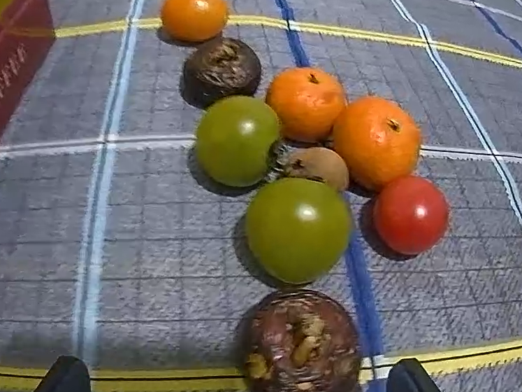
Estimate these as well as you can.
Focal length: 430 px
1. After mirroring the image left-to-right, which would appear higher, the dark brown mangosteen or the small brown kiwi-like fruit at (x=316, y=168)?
the small brown kiwi-like fruit
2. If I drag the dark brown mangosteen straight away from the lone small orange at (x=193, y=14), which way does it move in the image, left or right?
right
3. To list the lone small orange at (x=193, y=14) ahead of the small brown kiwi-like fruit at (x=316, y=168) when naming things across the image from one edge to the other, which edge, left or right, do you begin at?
left
